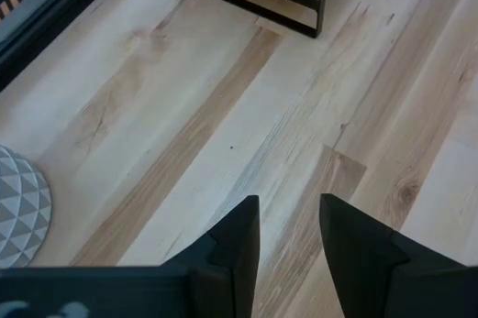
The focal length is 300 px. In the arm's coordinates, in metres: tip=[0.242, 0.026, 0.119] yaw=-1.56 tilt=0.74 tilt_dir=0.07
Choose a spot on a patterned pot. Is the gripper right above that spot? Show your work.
Patterned pot: at (6, 188)
Spot straight below the gripper: (284, 245)
Error right in the image ≈ -0.204 m
Error up in the image ≈ 0.036 m
Image right, in the arm's axes = (cos(yaw), sin(yaw)) = (cos(-1.56), sin(-1.56)) = (0.011, -1.000)
Image up, in the arm's axes = (-sin(yaw), cos(yaw)) = (1.000, 0.011)
Move = error right × image right + error up × image up = -0.204 × (0.011, -1.000) + 0.036 × (1.000, 0.011) = (0.034, 0.204) m
Goal = tip + move = (0.242, 0.026) + (0.034, 0.204) = (0.276, 0.230) m
Length of the move = √(0.034² + 0.204²) = 0.207 m
Lined up (within 0.02 m)? 0.207 ≥ 0.02, so no
